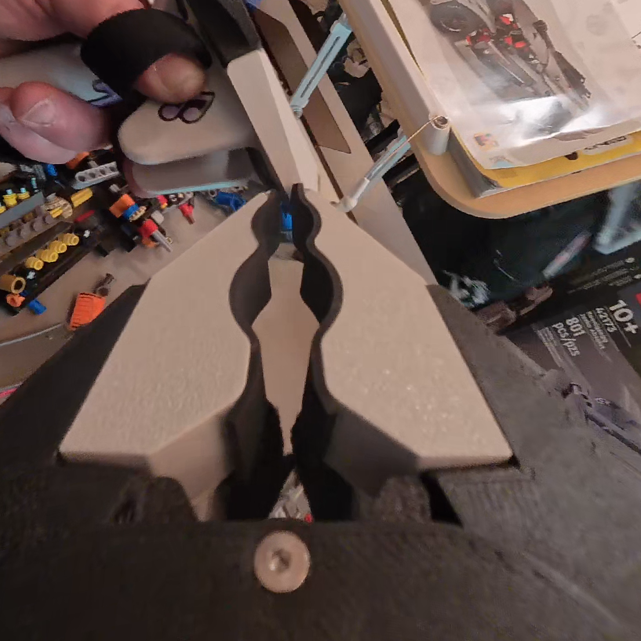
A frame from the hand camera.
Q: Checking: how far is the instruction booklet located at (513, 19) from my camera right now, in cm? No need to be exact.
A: Approximately 37 cm.
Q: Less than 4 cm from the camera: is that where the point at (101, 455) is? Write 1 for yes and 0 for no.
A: 0
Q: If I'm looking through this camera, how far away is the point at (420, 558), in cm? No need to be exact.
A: 6 cm.
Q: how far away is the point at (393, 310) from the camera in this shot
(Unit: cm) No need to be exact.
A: That's 9 cm.
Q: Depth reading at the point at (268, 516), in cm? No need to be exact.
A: Roughly 29 cm from the viewpoint.
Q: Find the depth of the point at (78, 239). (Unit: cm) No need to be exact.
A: The camera is 23 cm from the point at (78, 239).
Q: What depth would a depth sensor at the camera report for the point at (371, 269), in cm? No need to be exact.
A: It's roughly 10 cm from the lens.
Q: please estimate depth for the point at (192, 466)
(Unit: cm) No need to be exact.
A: Estimated at 7 cm.
